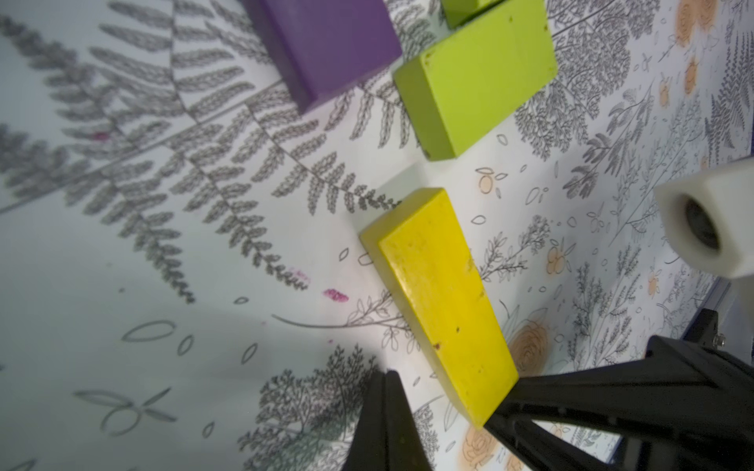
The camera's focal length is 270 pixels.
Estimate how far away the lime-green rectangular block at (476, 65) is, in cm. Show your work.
Real size ≈ 3.0 cm
Edge pixels: (456, 32), (508, 115)
Size in pixels = √((508 − 456)² + (115 − 32)²) = 98 px
Depth = focal length × real size / size in pixels = 270 × 3.0 / 98 = 8.3 cm
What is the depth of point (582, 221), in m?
0.149
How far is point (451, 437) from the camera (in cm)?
12.0
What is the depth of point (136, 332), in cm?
6.3
